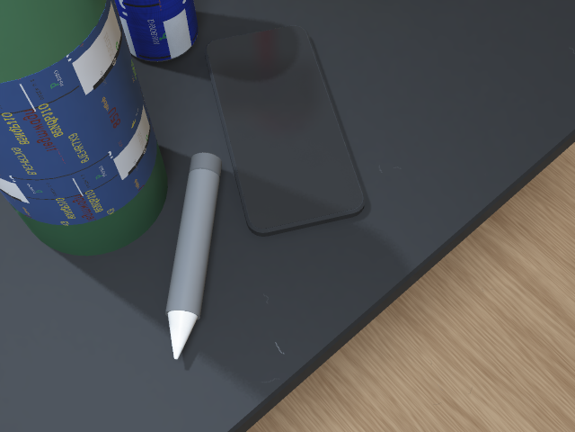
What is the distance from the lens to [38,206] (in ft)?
1.062

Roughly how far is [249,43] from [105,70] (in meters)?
0.184

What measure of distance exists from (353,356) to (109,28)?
0.858 m

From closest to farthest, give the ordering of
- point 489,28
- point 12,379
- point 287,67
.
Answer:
point 12,379
point 287,67
point 489,28

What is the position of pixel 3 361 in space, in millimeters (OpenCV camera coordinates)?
(-152, 78, 348)

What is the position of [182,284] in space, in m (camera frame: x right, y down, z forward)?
(-0.056, 0.037, 0.349)

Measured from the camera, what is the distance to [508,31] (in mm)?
458

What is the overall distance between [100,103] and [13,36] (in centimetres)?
5.8

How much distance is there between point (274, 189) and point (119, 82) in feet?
0.422

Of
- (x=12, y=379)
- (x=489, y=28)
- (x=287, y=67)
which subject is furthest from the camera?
(x=489, y=28)

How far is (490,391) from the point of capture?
3.359ft

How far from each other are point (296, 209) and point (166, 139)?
9.8cm

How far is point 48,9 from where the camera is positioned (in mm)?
225

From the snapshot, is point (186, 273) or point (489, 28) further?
point (489, 28)

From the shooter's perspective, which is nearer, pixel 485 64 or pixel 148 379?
pixel 148 379

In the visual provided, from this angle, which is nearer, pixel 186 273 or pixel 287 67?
pixel 186 273

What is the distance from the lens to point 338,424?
39.34 inches

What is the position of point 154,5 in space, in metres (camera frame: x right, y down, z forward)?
(-0.080, -0.127, 0.393)

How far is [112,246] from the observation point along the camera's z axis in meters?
0.373

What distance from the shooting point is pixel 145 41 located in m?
0.420

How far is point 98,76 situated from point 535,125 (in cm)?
28.3

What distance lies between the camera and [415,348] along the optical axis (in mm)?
1054

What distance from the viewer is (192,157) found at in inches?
15.36
